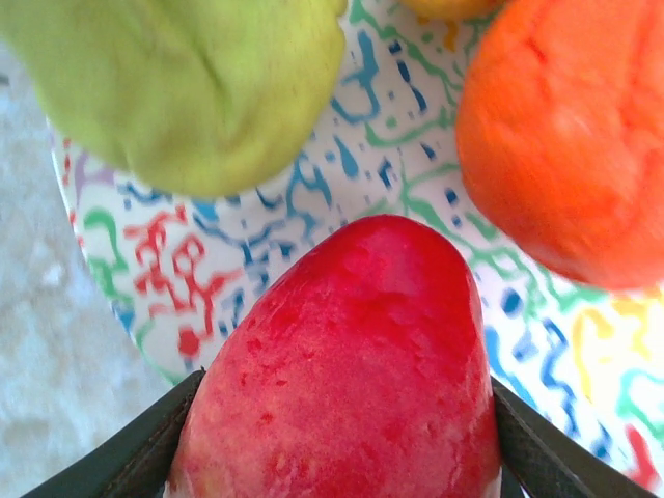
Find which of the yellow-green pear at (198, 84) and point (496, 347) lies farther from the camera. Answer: point (496, 347)
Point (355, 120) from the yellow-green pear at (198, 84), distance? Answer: 5.3cm
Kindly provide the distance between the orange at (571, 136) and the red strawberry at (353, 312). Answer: 4.3cm
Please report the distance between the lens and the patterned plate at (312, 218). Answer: 10.9cm
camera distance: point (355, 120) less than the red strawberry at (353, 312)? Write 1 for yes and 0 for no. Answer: 0
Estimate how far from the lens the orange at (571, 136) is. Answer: 5.6cm
